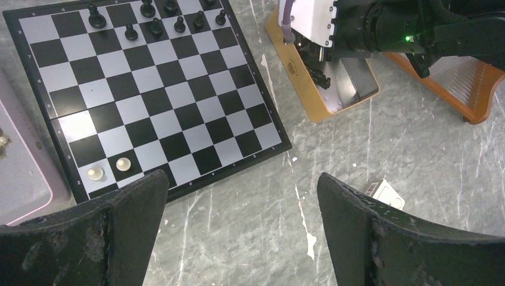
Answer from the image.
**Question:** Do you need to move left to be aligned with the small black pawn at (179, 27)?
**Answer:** Yes.

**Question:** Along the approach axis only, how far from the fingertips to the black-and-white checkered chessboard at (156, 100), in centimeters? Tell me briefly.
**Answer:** 17.4 cm more.

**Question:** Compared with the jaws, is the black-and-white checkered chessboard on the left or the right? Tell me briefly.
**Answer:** The black-and-white checkered chessboard? left.

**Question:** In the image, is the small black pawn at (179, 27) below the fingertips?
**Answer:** No.

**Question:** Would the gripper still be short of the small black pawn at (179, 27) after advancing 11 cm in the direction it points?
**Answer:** Yes.

